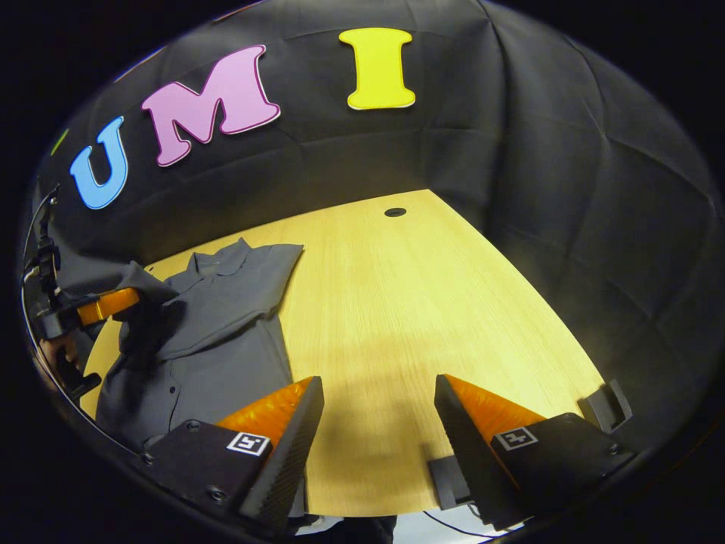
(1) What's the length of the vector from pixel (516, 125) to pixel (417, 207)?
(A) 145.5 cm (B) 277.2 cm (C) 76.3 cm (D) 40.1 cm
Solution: (D)
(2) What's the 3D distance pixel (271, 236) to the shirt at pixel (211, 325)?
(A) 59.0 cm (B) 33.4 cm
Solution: (B)
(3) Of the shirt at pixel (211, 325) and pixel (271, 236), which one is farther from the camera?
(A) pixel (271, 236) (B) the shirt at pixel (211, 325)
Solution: (A)
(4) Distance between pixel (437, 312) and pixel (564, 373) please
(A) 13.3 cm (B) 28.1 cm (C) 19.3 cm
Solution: (C)
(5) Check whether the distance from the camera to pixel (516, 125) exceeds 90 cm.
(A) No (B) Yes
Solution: (A)
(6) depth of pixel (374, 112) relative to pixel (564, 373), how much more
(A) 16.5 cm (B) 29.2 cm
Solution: (B)
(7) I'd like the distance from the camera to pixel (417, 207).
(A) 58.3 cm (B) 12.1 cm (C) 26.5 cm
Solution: (A)
